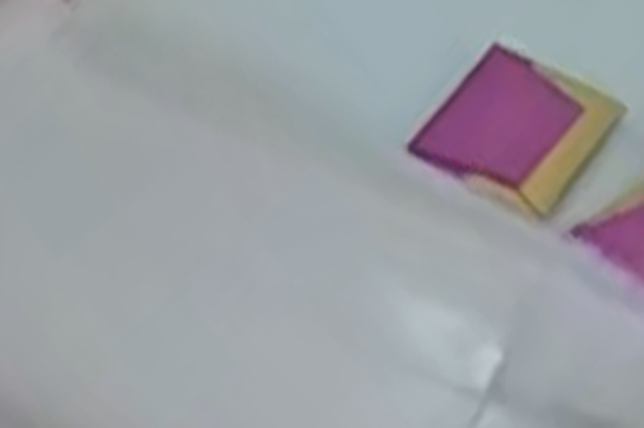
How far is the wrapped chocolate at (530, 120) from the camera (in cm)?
39.0
